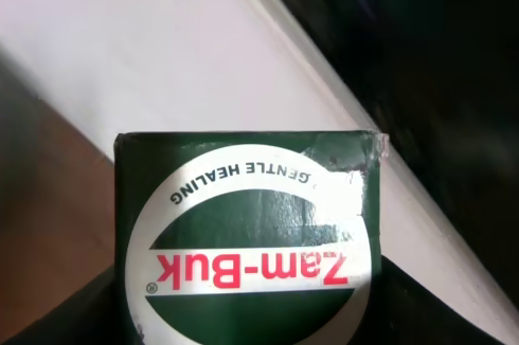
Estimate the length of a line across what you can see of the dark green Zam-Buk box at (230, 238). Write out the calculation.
Real span ~ 5.7 cm
Edge pixels: (117, 239), (379, 237)
Span in the image = sqrt((379 - 117)**2 + (239 - 237)**2) = 262 px
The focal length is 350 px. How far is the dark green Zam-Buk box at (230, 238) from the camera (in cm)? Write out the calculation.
Depth = focal length * real span / span in the image = 350 * 5.7 / 262 = 7.6 cm
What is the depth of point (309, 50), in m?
0.442
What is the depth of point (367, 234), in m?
0.077
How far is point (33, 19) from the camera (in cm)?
48.2
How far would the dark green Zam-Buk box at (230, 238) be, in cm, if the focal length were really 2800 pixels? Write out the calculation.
Depth = focal length * real span / span in the image = 2800 * 5.7 / 262 = 60.9 cm
